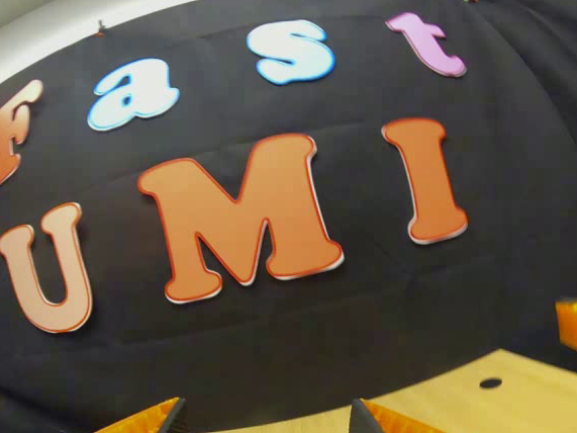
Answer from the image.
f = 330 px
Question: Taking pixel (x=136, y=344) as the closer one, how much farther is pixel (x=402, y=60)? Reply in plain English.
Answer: 9.8 centimetres behind.

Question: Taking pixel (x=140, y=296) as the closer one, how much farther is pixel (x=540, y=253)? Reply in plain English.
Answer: 9.4 centimetres behind.

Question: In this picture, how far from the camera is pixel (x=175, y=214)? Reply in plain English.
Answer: Approximately 50.4 centimetres.

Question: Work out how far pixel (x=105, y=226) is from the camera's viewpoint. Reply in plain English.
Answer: Estimated at 50.8 centimetres.

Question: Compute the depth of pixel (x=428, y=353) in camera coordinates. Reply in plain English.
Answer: 53.7 centimetres, roughly.

